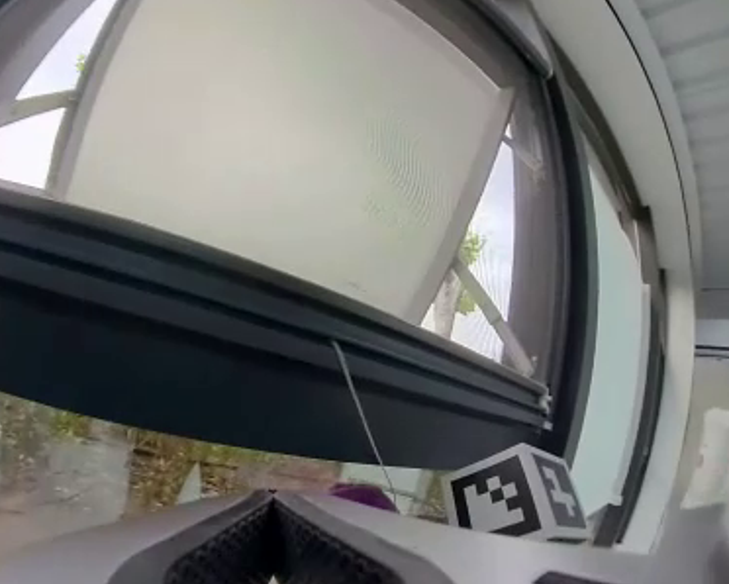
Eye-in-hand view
> What's the depth to the surface at (291, 167) in metres?
About 0.506 metres.
> Length of the straight line joining the surface at (459, 181) and the surface at (357, 98) in metres?
About 0.281 metres.
> Which of the surface at (357, 98) and the surface at (285, 355) is at the front, depth-wise?
The surface at (285, 355).
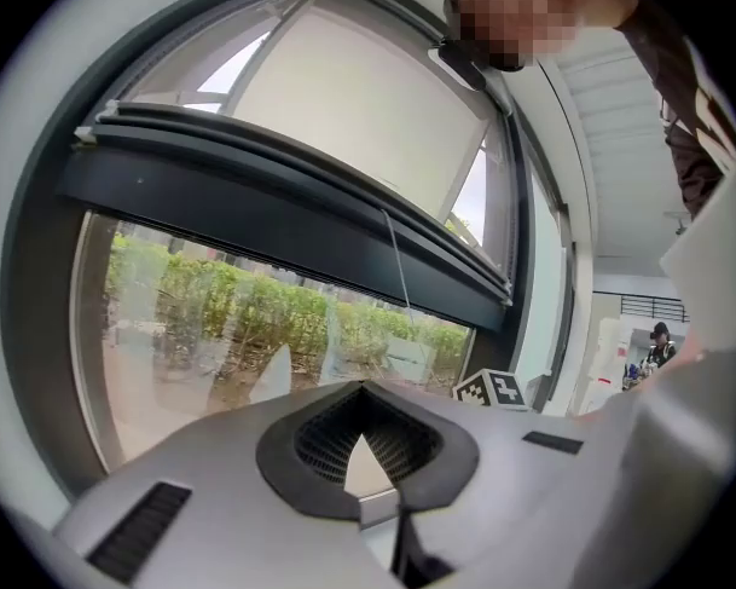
> What's the depth to the surface at (382, 282) in metres?
About 0.218 metres.
> Length of the straight line joining the surface at (485, 203) and the surface at (382, 282) in metres?
About 0.524 metres.
> Which of the surface at (342, 255) and the surface at (485, 203) is at the front, depth-wise?
The surface at (342, 255).
